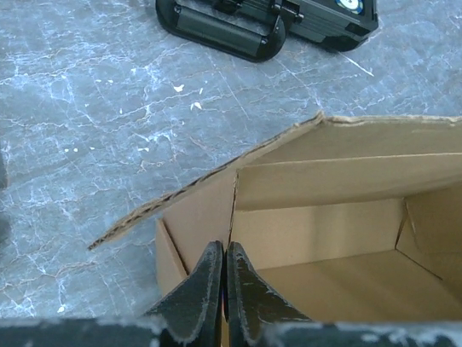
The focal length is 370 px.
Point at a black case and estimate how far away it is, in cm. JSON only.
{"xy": [336, 27], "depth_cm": 40.2}
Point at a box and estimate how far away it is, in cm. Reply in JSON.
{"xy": [385, 211], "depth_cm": 36.8}
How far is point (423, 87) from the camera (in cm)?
48.7
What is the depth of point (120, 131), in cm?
33.4
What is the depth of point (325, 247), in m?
0.355
